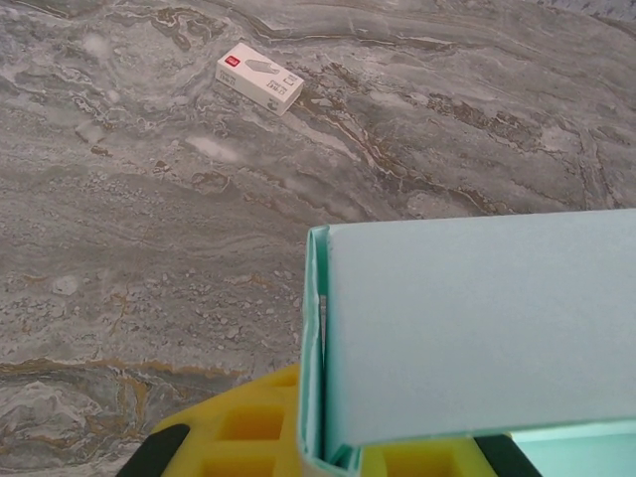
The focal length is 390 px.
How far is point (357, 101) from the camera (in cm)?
31.0
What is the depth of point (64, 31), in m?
0.258
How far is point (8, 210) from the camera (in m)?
0.195
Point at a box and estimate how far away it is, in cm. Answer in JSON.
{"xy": [248, 72], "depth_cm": 26.8}
